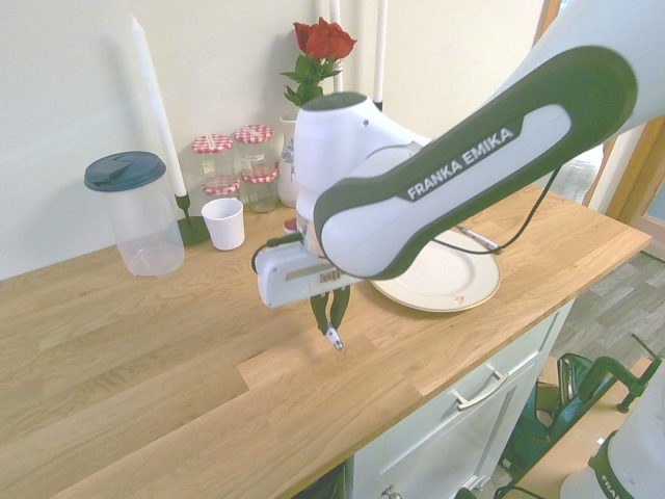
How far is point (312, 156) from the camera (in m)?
0.41
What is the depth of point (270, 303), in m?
0.52
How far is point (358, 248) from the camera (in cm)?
33.2
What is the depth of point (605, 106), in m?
0.23
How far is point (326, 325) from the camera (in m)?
0.60
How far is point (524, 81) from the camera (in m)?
0.25
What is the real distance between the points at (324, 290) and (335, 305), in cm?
4.4
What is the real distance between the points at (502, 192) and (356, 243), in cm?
11.4
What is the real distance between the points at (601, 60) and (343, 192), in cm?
18.3
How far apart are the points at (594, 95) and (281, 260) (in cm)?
34.2
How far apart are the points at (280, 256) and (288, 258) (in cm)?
1.1
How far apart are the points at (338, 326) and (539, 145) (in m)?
0.41
